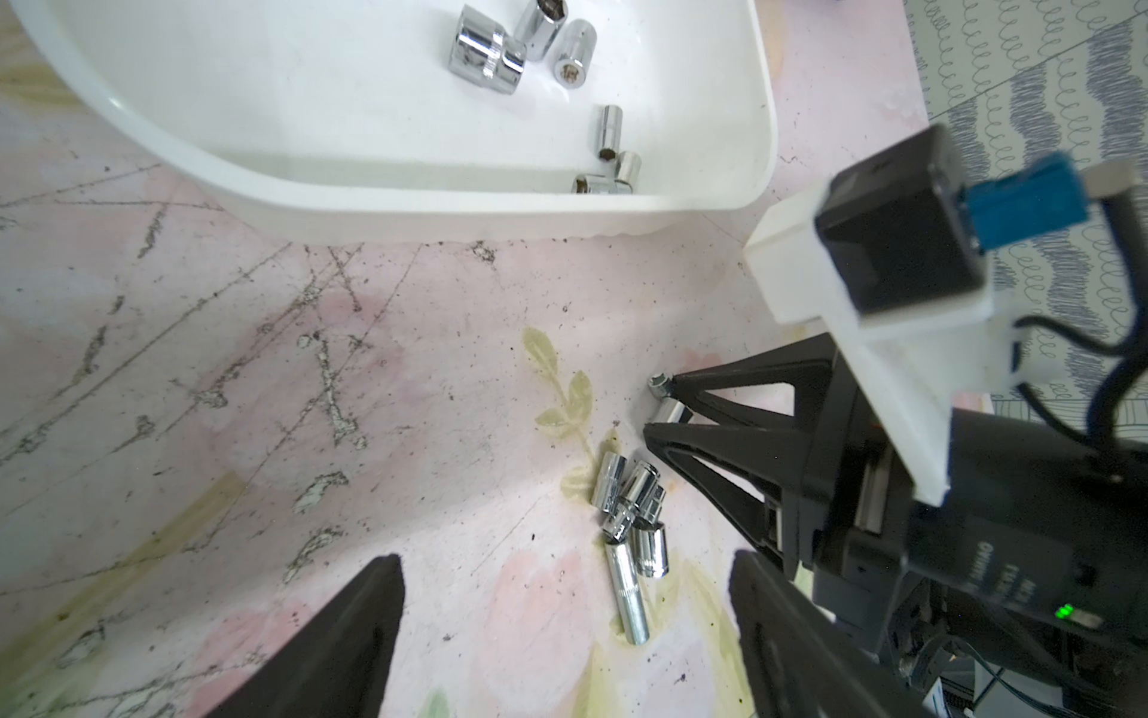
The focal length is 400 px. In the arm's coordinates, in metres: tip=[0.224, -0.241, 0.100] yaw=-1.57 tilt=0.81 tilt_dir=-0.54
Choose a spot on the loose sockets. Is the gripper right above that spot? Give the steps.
Loose sockets: pixel (622, 523)
Spot straight below the gripper: (468, 515)
Gap right in the image ≈ 0.077 m
Gap up in the image ≈ -0.009 m
Image right, in the arm's axes = (cos(yaw), sin(yaw)) = (cos(-1.57), sin(-1.57)) = (0.001, -1.000)
Image up, in the arm's axes = (-sin(yaw), cos(yaw)) = (1.000, 0.001)
Move = gap right × image right + gap up × image up = 0.077 × (0.001, -1.000) + (-0.009) × (1.000, 0.001) = (-0.009, -0.077) m
New position = tip + move = (0.224, -0.241) + (-0.009, -0.077) = (0.215, -0.318) m
Length of the move = √((-0.009)² + (-0.077)²) = 0.078 m
Lined up (within 0.02 m)? 0.078 ≥ 0.02, so no
